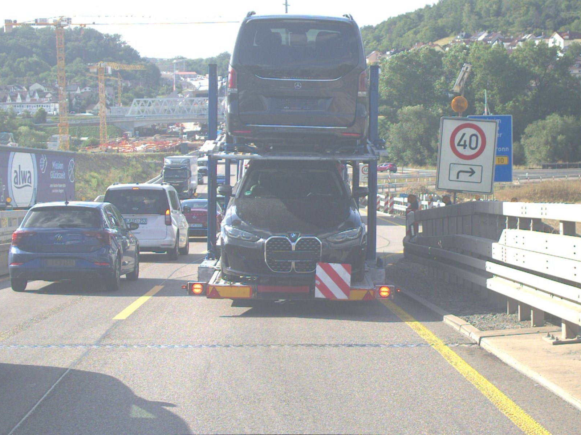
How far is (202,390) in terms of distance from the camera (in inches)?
371

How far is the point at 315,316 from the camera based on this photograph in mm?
15215

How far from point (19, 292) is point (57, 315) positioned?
4.10 meters

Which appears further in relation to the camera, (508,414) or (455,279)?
(455,279)

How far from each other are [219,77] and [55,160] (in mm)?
50341

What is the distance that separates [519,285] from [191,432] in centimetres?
652

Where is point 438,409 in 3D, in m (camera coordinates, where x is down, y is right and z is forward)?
(1.35, 1.04, 8.79)

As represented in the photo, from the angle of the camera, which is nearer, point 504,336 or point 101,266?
point 504,336

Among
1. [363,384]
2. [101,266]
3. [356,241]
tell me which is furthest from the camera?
[101,266]

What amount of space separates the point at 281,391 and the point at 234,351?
246cm

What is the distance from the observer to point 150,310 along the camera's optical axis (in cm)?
1607

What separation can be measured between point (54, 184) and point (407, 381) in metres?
58.9

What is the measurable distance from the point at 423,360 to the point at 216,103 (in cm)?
774

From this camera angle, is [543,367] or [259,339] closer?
[543,367]

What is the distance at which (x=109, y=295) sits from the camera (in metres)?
19.0

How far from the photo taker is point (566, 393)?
9234 millimetres

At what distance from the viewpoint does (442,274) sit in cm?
2215

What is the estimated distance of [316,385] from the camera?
9832 mm

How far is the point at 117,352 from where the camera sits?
38.8ft

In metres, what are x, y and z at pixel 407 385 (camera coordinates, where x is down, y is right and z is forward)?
(1.32, 0.92, 9.80)

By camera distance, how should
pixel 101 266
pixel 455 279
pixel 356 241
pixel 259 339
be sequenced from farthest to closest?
pixel 455 279 → pixel 101 266 → pixel 356 241 → pixel 259 339

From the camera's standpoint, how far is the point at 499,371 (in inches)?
419

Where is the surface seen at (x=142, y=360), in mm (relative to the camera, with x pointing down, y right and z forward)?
(1281, -1332, 11152)
